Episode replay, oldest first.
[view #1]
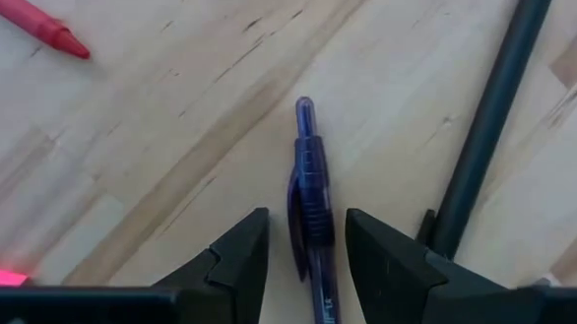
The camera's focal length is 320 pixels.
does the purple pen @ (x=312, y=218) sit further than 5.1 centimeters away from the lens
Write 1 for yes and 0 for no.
1
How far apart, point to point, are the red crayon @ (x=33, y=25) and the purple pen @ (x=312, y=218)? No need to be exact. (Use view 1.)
11 centimeters
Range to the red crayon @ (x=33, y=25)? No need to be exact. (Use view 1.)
10 centimeters
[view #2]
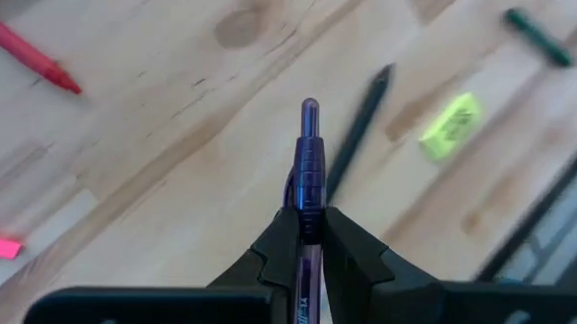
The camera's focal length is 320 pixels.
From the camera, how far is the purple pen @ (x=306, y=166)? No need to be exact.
10 centimeters
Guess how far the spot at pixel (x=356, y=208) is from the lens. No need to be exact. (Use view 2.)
21 centimeters
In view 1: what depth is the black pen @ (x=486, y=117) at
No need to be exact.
12 centimeters
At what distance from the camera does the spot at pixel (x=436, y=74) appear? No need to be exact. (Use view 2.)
22 centimeters
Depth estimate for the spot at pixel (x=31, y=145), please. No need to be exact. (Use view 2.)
14 centimeters
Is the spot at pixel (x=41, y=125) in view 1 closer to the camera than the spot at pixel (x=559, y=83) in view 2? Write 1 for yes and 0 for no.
1
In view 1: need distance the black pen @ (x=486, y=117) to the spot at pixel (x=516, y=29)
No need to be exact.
4 centimeters
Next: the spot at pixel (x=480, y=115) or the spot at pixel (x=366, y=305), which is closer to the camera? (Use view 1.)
the spot at pixel (x=366, y=305)
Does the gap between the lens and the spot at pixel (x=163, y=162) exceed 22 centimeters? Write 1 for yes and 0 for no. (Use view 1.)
0
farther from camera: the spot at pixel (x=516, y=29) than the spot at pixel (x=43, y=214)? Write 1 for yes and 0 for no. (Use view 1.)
1
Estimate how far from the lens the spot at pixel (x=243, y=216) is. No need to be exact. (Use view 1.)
11 centimeters
